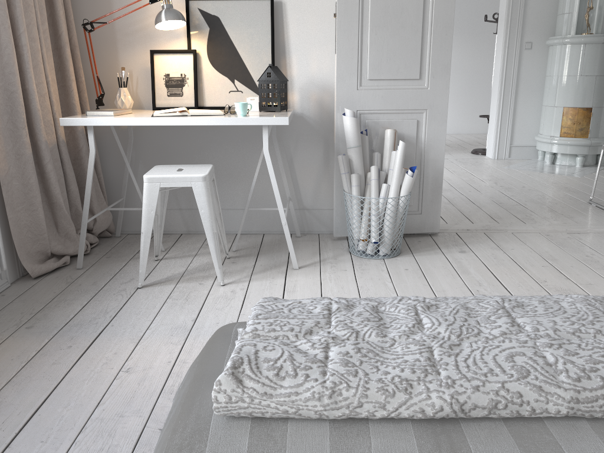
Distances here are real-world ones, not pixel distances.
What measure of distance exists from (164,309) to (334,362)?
1690 millimetres

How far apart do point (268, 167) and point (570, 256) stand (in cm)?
173

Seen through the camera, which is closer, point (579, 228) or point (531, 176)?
point (579, 228)

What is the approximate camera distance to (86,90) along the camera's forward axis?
3.01 meters

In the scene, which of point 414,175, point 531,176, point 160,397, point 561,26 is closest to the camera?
point 160,397

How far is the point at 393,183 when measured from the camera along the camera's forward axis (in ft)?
9.30

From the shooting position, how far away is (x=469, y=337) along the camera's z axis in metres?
0.75

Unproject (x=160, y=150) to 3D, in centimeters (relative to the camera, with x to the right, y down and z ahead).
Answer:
(-86, -46, 320)

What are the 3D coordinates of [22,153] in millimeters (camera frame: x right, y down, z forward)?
(-1314, -336, 2455)

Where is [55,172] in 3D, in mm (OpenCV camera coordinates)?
(-1233, -260, 2612)

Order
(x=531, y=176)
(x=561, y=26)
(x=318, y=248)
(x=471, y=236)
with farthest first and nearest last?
(x=561, y=26)
(x=531, y=176)
(x=471, y=236)
(x=318, y=248)

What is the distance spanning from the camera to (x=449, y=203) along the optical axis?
13.4 ft

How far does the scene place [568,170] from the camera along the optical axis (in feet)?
17.8

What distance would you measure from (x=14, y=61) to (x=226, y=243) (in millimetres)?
1314

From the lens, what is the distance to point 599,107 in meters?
5.41

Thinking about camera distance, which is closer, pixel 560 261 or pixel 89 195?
pixel 89 195

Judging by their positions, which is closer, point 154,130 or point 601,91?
point 154,130

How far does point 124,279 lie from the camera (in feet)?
8.47

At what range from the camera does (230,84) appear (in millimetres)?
3008

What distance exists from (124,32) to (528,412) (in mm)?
3023

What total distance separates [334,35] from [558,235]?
185 cm

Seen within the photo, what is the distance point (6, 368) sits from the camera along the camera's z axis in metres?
1.80

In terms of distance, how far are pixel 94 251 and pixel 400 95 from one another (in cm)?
197
